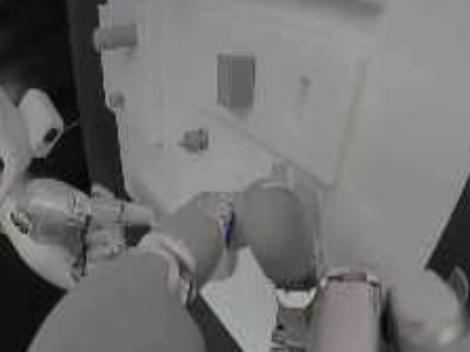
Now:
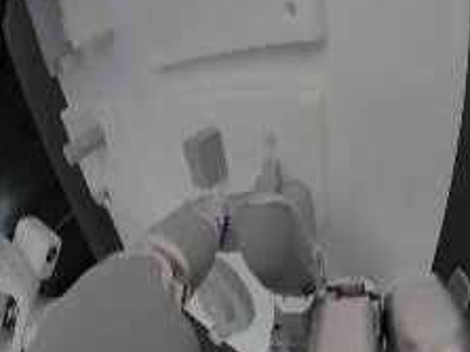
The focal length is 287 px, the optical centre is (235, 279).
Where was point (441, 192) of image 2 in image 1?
[456, 193]
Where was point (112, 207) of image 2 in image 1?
[123, 117]
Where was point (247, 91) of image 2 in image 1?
[295, 30]
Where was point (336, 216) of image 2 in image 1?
[347, 182]
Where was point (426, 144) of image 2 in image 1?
[453, 141]
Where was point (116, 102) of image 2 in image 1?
[160, 7]
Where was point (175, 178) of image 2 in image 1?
[197, 98]
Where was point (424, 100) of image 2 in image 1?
[461, 99]
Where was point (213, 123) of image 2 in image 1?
[253, 53]
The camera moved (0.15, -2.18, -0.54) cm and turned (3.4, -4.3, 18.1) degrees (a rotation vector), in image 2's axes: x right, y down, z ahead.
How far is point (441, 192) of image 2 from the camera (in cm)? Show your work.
Same point in image 1: (456, 193)
Lens distortion: too large to triangulate
Depth by eye ≈ 9.2 cm
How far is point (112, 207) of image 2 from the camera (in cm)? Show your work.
Same point in image 1: (123, 117)
Lens distortion: too large to triangulate
Depth by eye ≈ 31.1 cm
